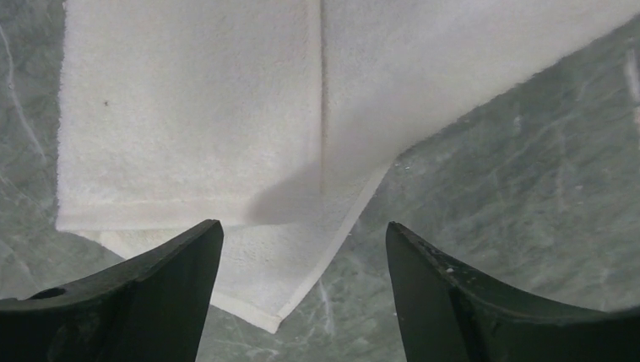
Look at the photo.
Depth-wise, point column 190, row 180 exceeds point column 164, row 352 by 10 centimeters.
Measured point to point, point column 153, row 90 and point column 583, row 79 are 20 centimeters apart.
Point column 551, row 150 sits 17 centimeters from the camera.
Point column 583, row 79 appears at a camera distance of 16 centimeters.
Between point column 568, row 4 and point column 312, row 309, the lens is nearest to point column 568, row 4.
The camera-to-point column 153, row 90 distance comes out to 18 centimeters.
